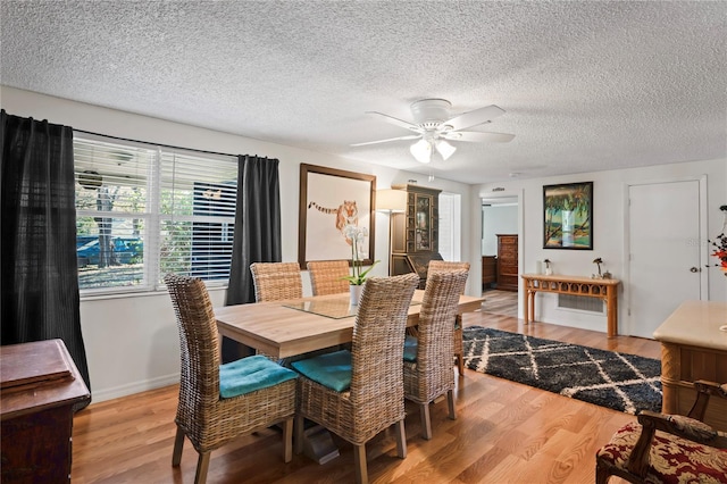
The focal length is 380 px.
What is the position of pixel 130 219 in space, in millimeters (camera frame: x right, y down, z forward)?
(-2007, -190, 3225)

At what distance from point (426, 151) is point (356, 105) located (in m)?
0.64

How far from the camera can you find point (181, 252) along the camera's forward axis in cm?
351

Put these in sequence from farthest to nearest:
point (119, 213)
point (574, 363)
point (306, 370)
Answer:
point (574, 363) → point (119, 213) → point (306, 370)

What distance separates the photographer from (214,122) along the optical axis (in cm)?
336

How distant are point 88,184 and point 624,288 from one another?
20.9 feet

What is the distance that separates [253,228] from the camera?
3770mm

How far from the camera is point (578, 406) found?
296cm

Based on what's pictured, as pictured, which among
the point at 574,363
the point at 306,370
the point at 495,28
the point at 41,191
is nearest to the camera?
the point at 495,28

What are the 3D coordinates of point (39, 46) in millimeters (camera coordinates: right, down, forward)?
(-1755, -1060, 2029)

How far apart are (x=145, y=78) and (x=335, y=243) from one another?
105 inches

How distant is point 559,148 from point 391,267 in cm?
255

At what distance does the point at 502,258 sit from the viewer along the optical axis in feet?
31.6

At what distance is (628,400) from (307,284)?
125 inches

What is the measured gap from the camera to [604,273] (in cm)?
534

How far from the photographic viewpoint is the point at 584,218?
5.56m

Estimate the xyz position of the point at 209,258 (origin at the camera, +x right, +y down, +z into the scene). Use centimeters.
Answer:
(-151, 16, 368)

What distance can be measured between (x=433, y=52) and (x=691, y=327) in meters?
2.04

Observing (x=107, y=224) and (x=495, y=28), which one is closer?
(x=495, y=28)

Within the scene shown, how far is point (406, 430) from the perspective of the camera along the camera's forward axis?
256 cm

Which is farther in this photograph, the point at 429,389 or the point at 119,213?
the point at 119,213

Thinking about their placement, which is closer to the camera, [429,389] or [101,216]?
[429,389]

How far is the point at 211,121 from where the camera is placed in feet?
10.9
